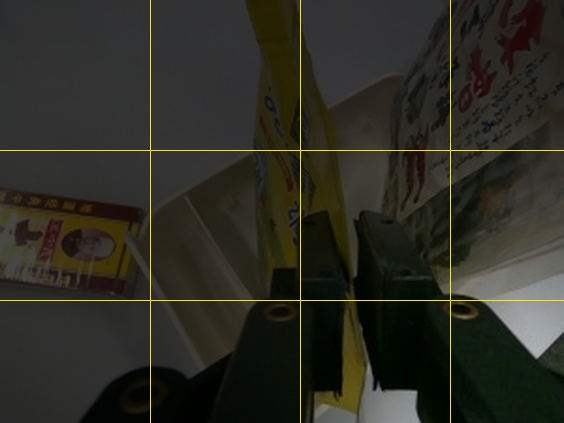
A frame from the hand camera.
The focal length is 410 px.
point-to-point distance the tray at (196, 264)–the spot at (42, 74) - 7.9 in.
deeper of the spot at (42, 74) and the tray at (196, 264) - The spot at (42, 74).
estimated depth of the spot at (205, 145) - 12.8 in.
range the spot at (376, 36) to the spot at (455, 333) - 14.4 in.
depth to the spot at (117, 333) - 10.8 in.
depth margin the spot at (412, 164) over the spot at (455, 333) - 6.1 in.
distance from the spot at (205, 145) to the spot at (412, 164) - 6.7 in.
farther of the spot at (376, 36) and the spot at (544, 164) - The spot at (376, 36).
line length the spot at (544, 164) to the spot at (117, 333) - 10.3 in.
